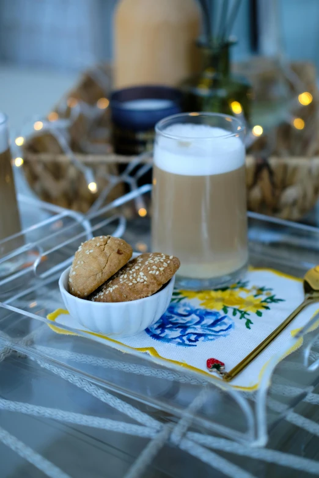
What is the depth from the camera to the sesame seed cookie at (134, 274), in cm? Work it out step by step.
Opposite edges: (89, 299), (179, 262)
Real size across the view ≈ 7.6 cm
Size in pixels = √((179 - 89)² + (299 - 262)²) = 97 px
Focal length ≈ 560 px
Depth = focal length × real size / size in pixels = 560 × 7.6 / 97 = 43.9 cm
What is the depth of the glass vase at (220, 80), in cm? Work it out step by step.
Opposite edges: (227, 41), (227, 114)
Real size across the view ≈ 9.9 cm
Size in pixels = 114 - 41 = 73 px
Depth = focal length × real size / size in pixels = 560 × 9.9 / 73 = 75.9 cm
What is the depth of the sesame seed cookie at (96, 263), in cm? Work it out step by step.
Opposite edges: (69, 291), (126, 242)
Real size across the view ≈ 6.0 cm
Size in pixels = √((126 - 69)² + (291 - 242)²) = 75 px
Depth = focal length × real size / size in pixels = 560 × 6.0 / 75 = 44.8 cm
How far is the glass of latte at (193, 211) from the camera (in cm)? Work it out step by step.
Opposite edges: (199, 112), (199, 289)
Real size across the view ≈ 16.3 cm
Size in pixels = 289 - 112 = 177 px
Depth = focal length × real size / size in pixels = 560 × 16.3 / 177 = 51.6 cm
